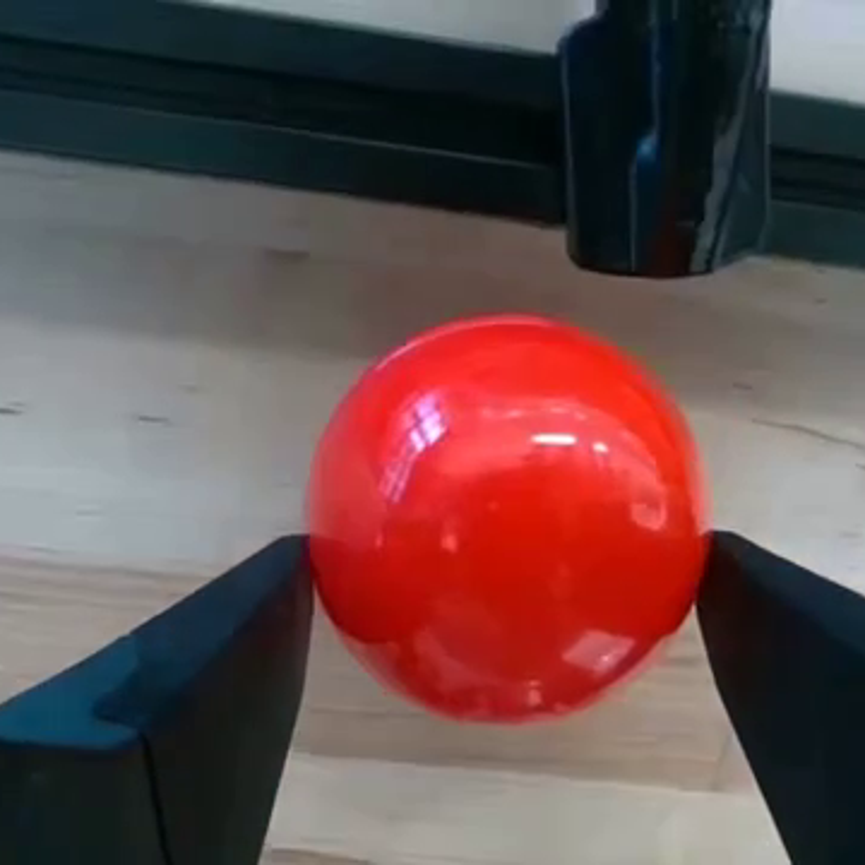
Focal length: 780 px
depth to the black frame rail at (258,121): 3.7 inches
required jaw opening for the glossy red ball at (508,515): 2.0 inches
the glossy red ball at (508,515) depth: 3.6 inches
